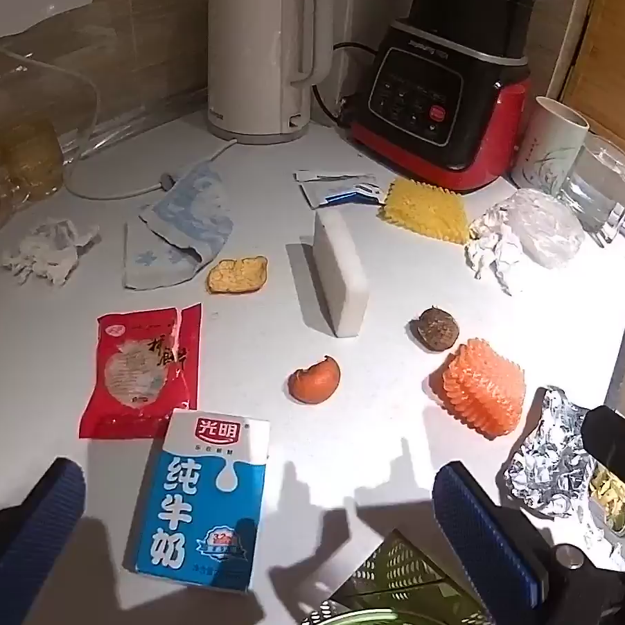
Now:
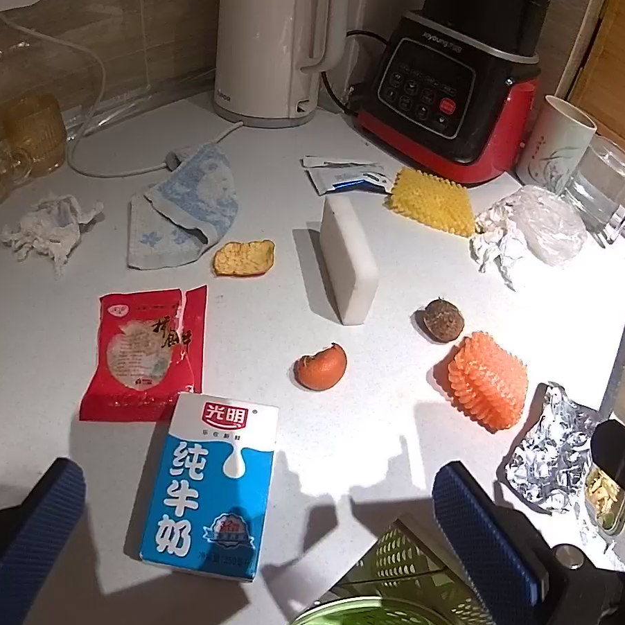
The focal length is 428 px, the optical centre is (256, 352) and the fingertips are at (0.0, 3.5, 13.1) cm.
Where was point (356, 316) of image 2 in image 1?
[349, 328]
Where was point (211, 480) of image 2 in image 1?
[204, 494]
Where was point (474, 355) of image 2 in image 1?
[468, 362]
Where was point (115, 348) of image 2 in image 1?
[112, 367]
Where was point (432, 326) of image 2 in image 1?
[427, 335]
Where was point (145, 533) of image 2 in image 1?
[141, 547]
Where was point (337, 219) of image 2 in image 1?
[327, 233]
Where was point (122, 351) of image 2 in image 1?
[119, 370]
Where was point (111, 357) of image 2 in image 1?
[109, 376]
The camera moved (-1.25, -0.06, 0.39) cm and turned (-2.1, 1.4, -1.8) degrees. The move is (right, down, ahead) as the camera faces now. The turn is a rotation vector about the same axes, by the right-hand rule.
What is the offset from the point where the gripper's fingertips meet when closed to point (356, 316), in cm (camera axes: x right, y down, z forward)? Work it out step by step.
In image 1: (349, 328)
Lens distortion: small
With the camera's turn undone = (349, 328) rotated by (2.1, -1.4, 1.8) degrees = (339, 315)
Disparity in x = 339 − 356 = -17 px
Pixels from centre = 339 − 256 = 83 px
Depth = (focal length × move right − pixels from centre × move ahead) ÷ disparity = (428 × (-1.25) − 83 × 0.39) ÷ (-17) = (-535 − 32.37) ÷ (-17) = -567.37 ÷ (-17) = 33.4 cm
Right of the camera = (x − centre x) × depth ÷ focal length = (356 − 256) × 33.4 ÷ 428 = 7.8 cm
Down from the camera = (y − centre y) × depth ÷ focal length = (316 − 352) × 33.4 ÷ 428 = -2.8 cm
From the fingertips = (right, down, depth) − fingertips = (7.8, -2.8, 33.4) − (0.0, 3.5, 13.1) = (7.8, -6.3, 20.3) cm
Is that point where the fingertips would close? no
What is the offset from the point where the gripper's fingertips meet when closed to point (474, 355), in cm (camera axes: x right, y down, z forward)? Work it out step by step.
In image 1: (468, 362)
Lens distortion: too large to triangulate
Depth by eye ≈ 29.9 cm
Right of the camera ≈ 16.7 cm
Down from the camera ≈ 0.2 cm
From the fingertips = (right, down, depth) − fingertips = (16.7, 0.2, 29.9) − (0.0, 3.5, 13.1) = (16.7, -3.3, 16.8) cm
Is that point where the fingertips would close? no
